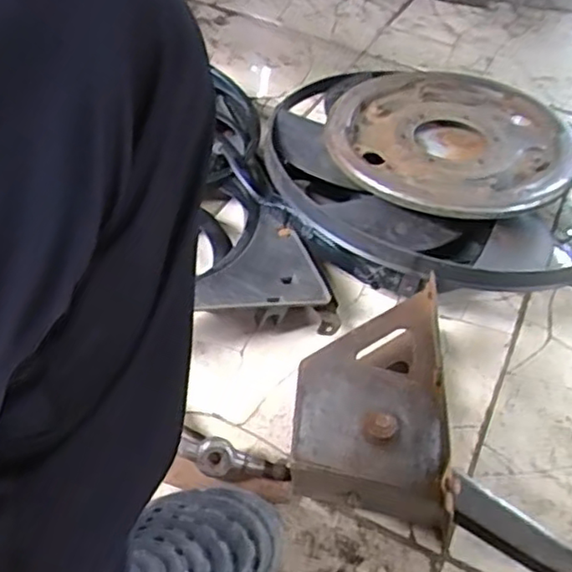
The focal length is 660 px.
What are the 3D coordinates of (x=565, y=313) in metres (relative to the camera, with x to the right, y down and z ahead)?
(0.307, 0.030, 0.731)

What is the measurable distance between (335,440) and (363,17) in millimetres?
788

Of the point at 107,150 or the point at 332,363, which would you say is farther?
the point at 332,363

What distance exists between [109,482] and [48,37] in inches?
10.14

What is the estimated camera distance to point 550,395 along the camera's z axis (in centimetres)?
66.6

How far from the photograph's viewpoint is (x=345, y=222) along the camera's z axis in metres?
0.687

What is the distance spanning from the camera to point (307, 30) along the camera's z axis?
1.127 metres

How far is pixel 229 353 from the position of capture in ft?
2.328

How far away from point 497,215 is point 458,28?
1.698 feet

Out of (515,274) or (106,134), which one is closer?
(106,134)

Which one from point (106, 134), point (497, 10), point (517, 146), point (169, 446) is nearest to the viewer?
point (106, 134)

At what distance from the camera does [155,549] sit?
49.9cm

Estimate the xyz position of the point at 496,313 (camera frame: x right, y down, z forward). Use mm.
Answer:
(233, 30, 737)

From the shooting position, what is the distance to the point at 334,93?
0.892 m

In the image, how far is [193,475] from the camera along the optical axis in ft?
1.974

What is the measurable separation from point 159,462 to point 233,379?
25.8 centimetres

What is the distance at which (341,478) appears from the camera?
0.559 meters

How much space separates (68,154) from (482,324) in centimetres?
54.9

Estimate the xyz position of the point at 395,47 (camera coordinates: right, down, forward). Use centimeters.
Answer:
(17.5, -38.1, 106.3)

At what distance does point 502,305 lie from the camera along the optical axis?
2.440 ft

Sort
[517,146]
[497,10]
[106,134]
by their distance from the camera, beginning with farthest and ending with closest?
[497,10]
[517,146]
[106,134]

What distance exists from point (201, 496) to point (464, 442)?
25.7 centimetres

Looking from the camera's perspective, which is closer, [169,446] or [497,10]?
[169,446]
